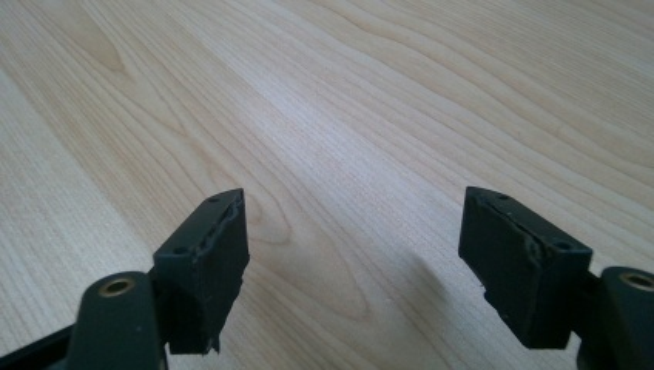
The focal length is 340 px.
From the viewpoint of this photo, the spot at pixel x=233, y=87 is 16 centimetres away.
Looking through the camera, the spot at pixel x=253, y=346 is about 10 centimetres away.
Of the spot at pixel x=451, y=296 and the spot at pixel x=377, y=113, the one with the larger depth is the spot at pixel x=377, y=113.
